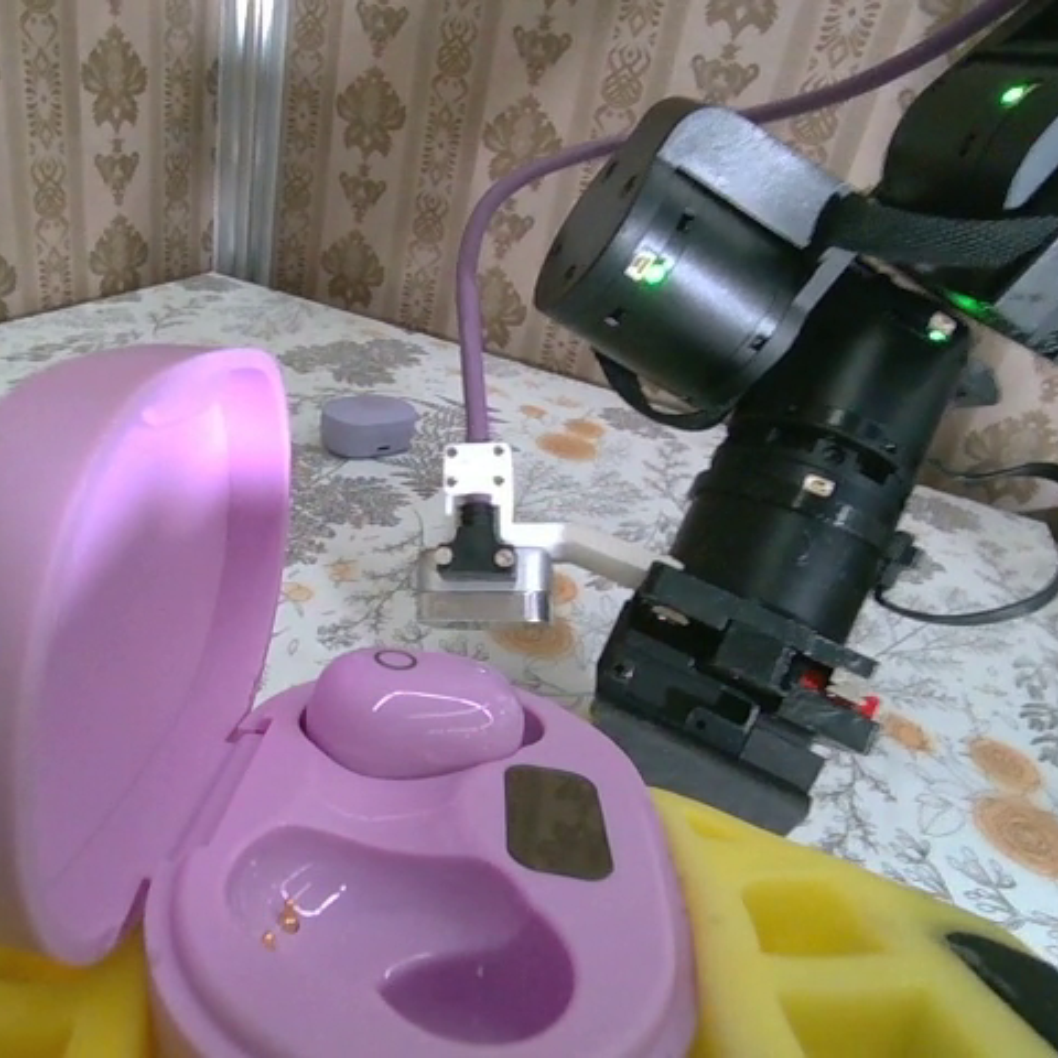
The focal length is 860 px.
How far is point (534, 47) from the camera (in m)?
0.660
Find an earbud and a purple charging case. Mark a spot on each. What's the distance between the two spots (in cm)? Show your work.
Earbud: pixel (391, 715), depth ≈ 7.4 cm
Purple charging case: pixel (91, 792), depth ≈ 6.3 cm
Difference across the image ≈ 2.2 cm
Depth difference = 7.4 − 6.3 = 1.1 cm
Distance = √(difference across the image² + depth difference²) = √(2.2² + 1.1²) = 2.5 cm
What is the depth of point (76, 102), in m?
0.630
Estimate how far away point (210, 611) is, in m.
0.091
